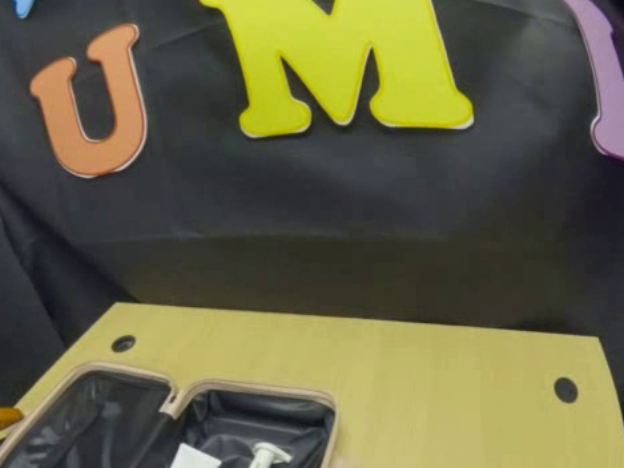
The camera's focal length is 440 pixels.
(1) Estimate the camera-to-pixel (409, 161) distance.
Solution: Roughly 26.1 inches.
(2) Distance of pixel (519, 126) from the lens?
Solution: About 22.8 inches from the camera.
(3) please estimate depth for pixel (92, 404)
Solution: 23.2 inches from the camera.
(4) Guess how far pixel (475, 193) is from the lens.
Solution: Roughly 25.6 inches.
